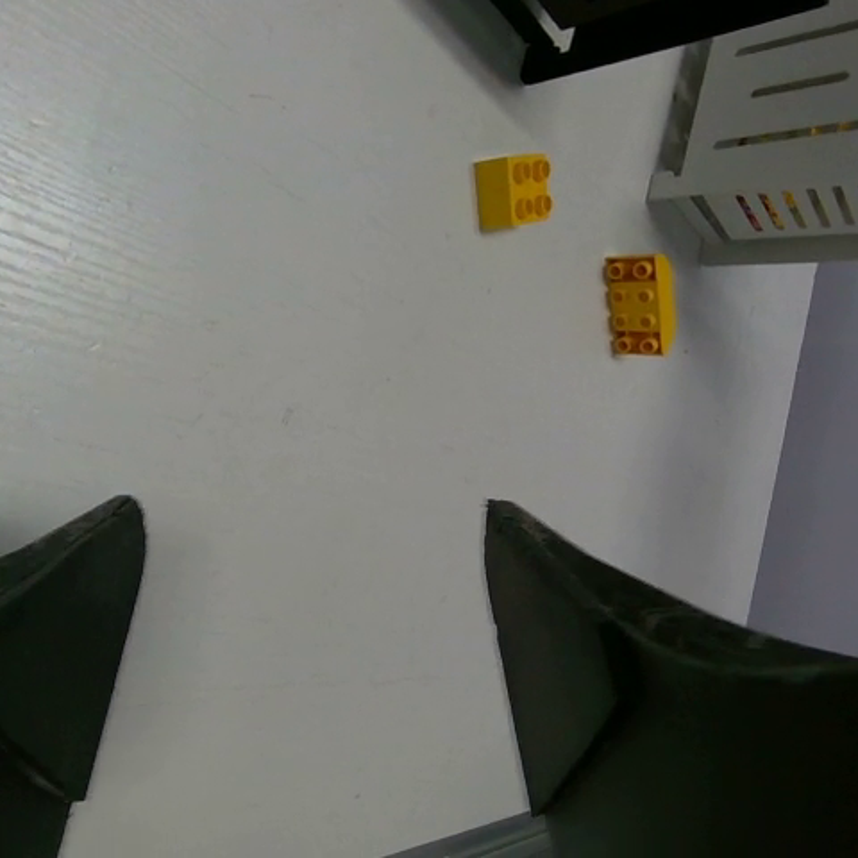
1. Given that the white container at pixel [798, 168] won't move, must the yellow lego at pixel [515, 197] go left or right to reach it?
right
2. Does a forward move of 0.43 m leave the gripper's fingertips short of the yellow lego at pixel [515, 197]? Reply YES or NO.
NO
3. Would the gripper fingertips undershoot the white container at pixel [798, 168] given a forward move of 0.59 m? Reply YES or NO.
NO
